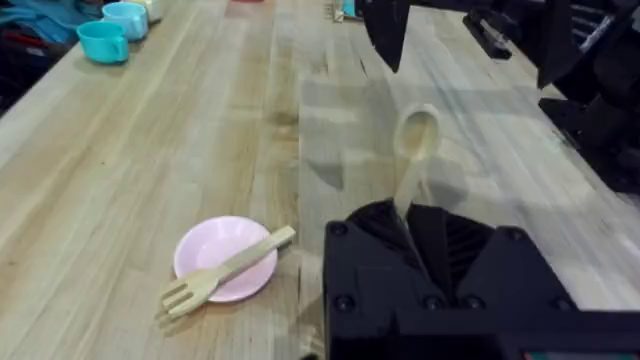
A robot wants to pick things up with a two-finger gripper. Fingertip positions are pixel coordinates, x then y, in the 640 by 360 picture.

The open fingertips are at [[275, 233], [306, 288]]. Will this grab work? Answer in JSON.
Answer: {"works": false, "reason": "off_balance"}

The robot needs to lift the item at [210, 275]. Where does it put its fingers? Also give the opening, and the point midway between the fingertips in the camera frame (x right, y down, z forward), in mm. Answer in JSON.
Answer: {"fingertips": [[224, 255], [260, 308]], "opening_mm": 55, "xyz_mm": [-58, 75, 281]}

